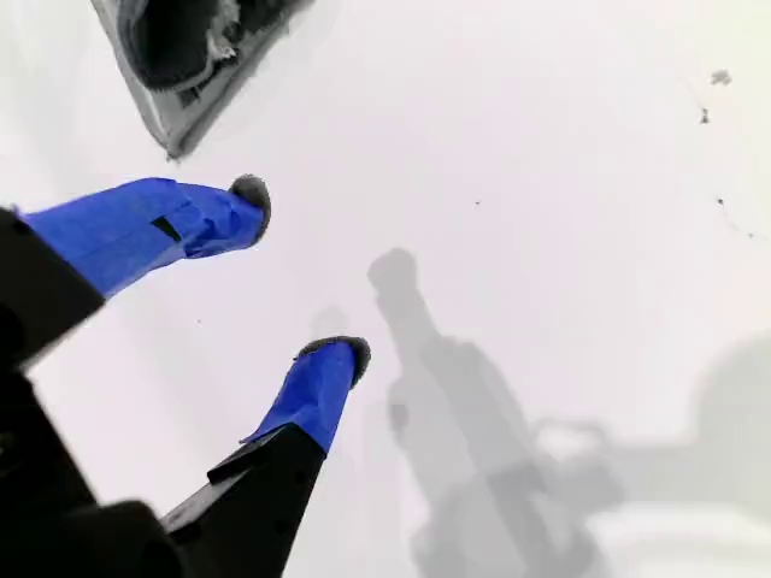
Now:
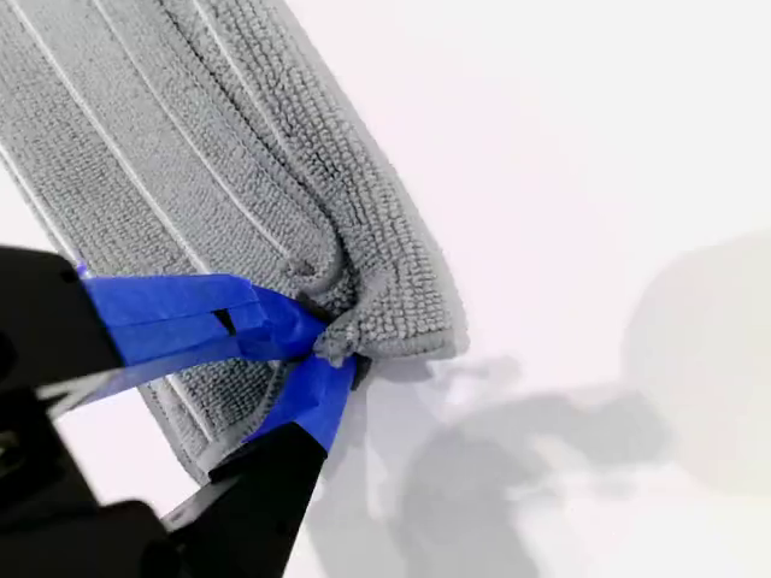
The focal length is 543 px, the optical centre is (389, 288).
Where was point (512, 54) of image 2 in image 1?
out of view
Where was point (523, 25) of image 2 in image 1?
out of view
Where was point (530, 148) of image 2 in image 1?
out of view
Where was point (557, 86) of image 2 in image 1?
out of view
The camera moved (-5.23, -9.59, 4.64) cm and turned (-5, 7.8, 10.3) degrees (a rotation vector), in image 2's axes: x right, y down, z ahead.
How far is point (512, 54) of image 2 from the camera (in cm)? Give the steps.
Match in image 1: out of view, so can't triangulate
Depth ≈ 12.3 cm
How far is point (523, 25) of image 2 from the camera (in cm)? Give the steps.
Match in image 1: out of view, so can't triangulate
Depth ≈ 12.2 cm
